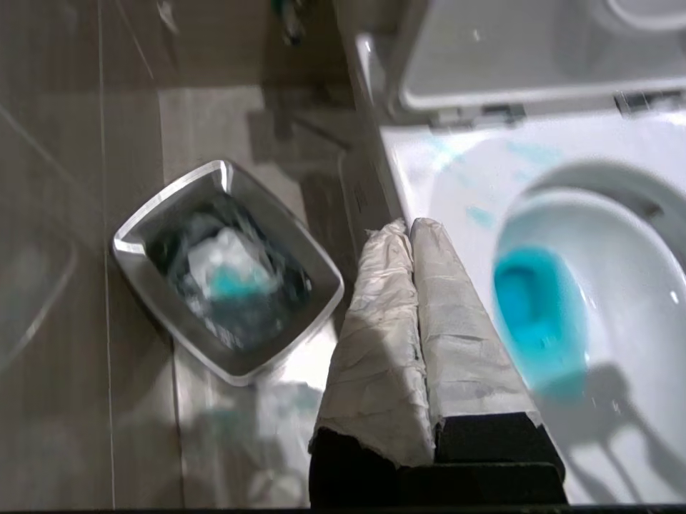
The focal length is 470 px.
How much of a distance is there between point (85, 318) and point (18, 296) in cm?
11.2

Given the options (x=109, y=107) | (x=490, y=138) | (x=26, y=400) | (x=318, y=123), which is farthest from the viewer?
(x=318, y=123)

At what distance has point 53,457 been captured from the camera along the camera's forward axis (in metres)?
0.352

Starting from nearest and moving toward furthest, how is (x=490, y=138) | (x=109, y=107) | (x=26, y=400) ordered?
(x=26, y=400)
(x=490, y=138)
(x=109, y=107)

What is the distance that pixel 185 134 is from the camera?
88.0 centimetres

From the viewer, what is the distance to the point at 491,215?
0.415 m

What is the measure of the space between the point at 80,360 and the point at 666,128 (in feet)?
2.007

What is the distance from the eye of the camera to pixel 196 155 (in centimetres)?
87.2

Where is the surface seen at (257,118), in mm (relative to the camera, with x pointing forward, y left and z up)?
(884, 159, 258)

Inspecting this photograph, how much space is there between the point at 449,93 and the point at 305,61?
0.517m

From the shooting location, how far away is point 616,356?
531 millimetres

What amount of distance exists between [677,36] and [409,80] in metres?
0.221

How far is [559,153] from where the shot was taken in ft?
1.438

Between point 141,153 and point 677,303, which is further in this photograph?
point 141,153

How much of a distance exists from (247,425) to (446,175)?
51.4 centimetres

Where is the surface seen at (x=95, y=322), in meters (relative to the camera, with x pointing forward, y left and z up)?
(0.465, 0.242, -0.065)

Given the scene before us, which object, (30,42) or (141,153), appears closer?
(30,42)

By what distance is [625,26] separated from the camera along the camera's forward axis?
34.1cm

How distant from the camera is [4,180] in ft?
1.100

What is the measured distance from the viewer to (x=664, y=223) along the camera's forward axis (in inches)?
18.95

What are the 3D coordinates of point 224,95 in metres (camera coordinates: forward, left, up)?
(0.888, 0.222, 0.303)

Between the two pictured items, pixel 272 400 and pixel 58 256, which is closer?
pixel 58 256

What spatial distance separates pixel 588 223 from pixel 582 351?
15.7 cm
